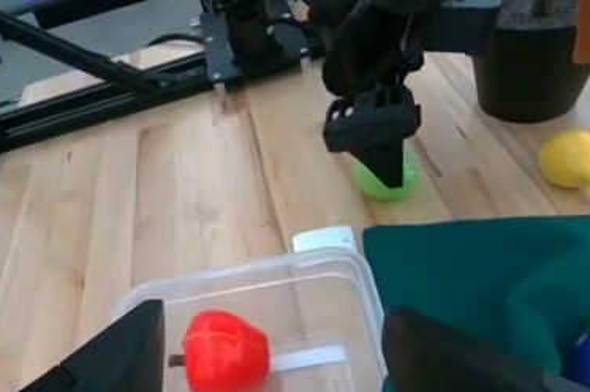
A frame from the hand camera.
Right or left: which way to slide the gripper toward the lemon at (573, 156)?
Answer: right
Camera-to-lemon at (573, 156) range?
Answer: about 0.379 metres
